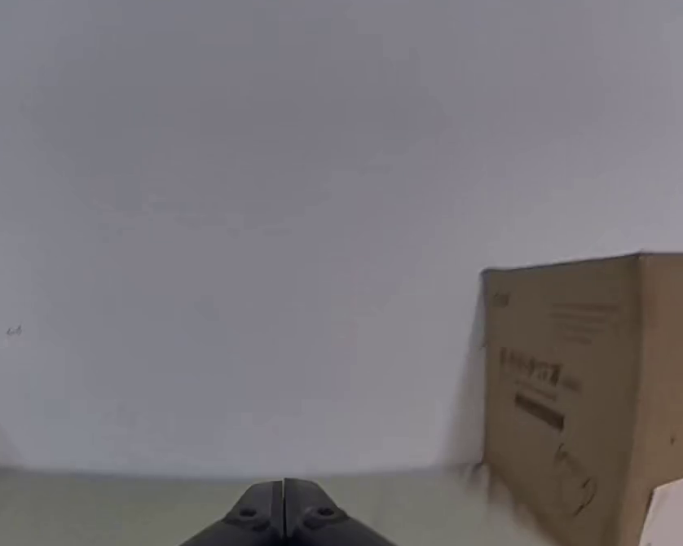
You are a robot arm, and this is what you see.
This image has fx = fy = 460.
Operator: Depth-wise, which is further back, the spot at (609, 34) or the spot at (106, 367)?
Robot: The spot at (609, 34).
Operator: I'd like the distance from the camera to the spot at (566, 34).
Robot: 120.9 cm.
Operator: I need the actual distance from the spot at (106, 367) to the spot at (609, 34), not the on-screen one.
Robot: 178.9 cm.
Operator: Compute the depth of the spot at (237, 438) in camera coordinates.
Robot: 108.2 cm.
